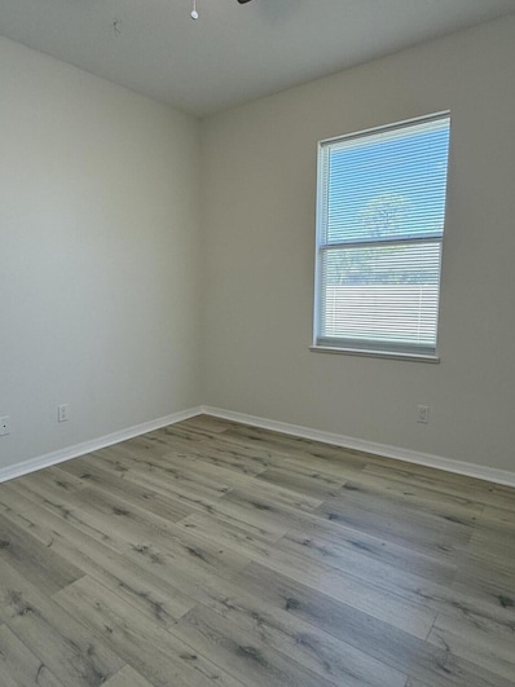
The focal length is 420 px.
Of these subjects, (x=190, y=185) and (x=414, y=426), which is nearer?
(x=414, y=426)

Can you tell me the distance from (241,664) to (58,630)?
2.19 feet

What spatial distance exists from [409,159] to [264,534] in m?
2.62

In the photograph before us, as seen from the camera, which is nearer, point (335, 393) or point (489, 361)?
point (489, 361)

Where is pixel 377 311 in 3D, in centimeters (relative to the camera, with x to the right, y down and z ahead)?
(86, -24, 327)

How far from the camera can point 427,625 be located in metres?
1.60

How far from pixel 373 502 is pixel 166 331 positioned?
7.27 feet

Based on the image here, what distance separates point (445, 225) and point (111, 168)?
2.43 meters

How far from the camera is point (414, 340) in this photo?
3126mm

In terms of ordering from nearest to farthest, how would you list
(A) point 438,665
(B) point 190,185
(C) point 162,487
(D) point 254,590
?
(A) point 438,665 → (D) point 254,590 → (C) point 162,487 → (B) point 190,185

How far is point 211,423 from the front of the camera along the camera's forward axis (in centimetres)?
389

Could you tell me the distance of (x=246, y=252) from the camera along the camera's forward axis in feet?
12.4

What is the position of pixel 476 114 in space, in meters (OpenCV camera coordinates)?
(1.31, -1.40, 2.78)

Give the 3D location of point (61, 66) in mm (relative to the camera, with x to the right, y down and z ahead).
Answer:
(-1360, -1896, 2749)

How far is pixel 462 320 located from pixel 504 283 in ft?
1.00

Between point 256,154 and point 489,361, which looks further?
point 256,154

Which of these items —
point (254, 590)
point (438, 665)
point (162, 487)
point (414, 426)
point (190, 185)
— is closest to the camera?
point (438, 665)

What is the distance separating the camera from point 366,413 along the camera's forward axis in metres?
3.30

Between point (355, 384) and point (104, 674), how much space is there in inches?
98.7

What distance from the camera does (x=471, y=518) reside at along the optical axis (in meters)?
2.39

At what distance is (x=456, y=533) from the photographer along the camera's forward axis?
2.23m

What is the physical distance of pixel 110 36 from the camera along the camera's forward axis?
2529mm

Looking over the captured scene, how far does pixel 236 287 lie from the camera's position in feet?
12.7
